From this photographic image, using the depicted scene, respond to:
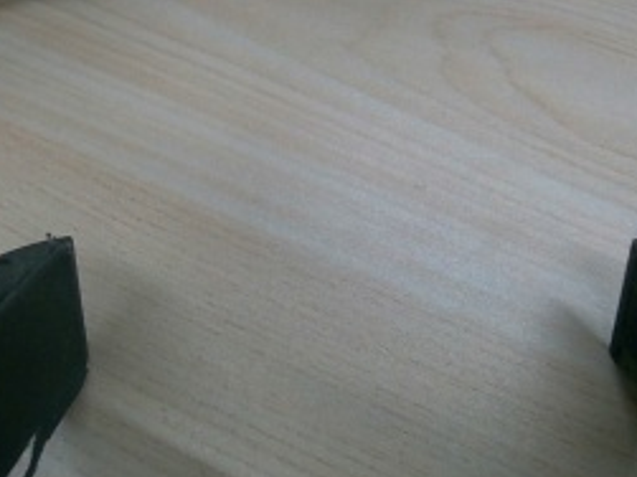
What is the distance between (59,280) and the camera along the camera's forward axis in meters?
0.073

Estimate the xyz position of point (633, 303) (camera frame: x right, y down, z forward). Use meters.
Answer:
(0.046, 0.009, 0.083)

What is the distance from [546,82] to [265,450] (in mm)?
99

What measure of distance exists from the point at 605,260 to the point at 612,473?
38 millimetres

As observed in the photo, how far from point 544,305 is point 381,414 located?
3.6 cm

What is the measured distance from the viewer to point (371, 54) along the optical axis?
0.420 feet

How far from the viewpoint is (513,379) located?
0.097m

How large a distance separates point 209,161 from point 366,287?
0.042 m

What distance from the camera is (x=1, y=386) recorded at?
6.1 cm

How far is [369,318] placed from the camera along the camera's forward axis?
10.1 centimetres

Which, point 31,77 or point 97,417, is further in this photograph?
point 31,77

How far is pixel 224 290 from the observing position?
0.335 feet

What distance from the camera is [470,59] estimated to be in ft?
0.421

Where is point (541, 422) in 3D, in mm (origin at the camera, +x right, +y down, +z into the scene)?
(37, 31, 94)

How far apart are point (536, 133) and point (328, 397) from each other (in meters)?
0.072

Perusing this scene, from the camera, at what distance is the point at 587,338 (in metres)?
0.100

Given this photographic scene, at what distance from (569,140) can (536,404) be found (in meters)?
0.057

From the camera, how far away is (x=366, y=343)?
0.324 feet

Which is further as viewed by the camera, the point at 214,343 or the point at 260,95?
the point at 260,95

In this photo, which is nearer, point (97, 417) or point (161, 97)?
point (97, 417)

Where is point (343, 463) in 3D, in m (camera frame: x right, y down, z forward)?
(0.004, 0.036, 0.090)
